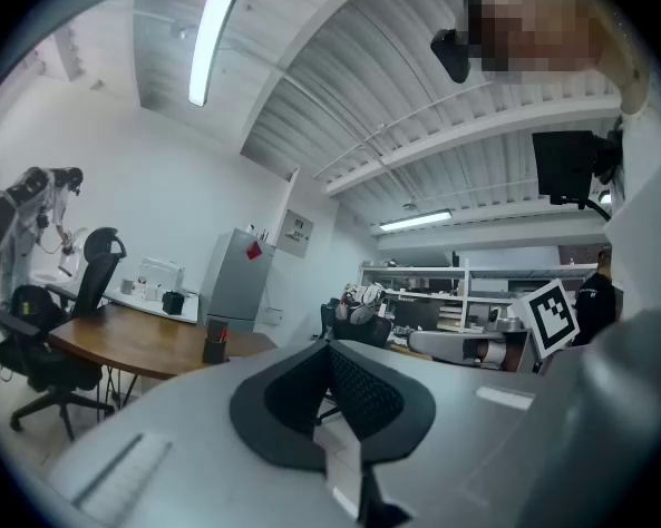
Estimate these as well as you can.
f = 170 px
what is distance of the point at x=472, y=313 to the camera
Report lengths in meters. Just the number. 2.14
What's the range from the camera to the point at x=239, y=242 in meters? Just the number. 1.50
The point at x=359, y=247 farther than the point at x=292, y=272 by in meters? Just the number. 1.26
Is it the point at x=437, y=325 or the point at x=361, y=228 that's farther from the camera? point at x=361, y=228
I'm checking: the point at x=269, y=335 further than 0.91 m from the camera? Yes.
Tell me the distance between the point at x=239, y=242 and the point at x=437, y=325. Report lengths in meters. Just the number. 2.53
How far would I have to move to get from the point at x=359, y=247 to the point at x=269, y=335 in a straight line in meters? Just the number. 2.49
What's the as-the-crow-flies distance from the point at x=292, y=272 to the point at x=472, y=313 in meters? Just the number. 2.85
